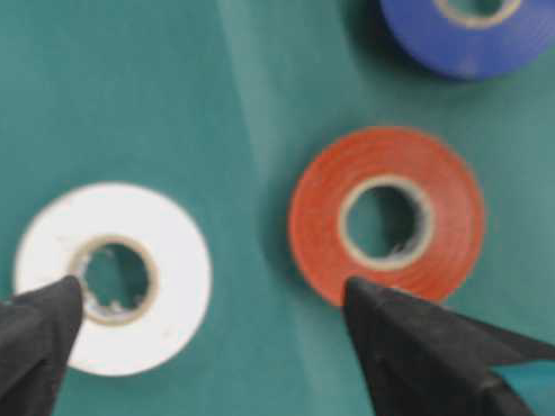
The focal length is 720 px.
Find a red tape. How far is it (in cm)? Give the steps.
Position in the image: (315, 224)
Endpoints: (287, 219), (484, 210)
Size in the image = sqrt((484 - 287)^2 + (219 - 210)^2) = 197 px
True size: about 7.7 cm
Depth = focal length * true size / size in the image = 720 * 7.7 / 197 = 28.1 cm
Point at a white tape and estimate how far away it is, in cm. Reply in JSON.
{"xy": [173, 264], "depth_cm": 28.4}
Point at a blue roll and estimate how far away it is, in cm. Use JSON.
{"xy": [472, 51], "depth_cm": 27.4}
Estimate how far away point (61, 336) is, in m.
0.151
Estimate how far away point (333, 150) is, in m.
0.279
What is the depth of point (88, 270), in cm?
30.2
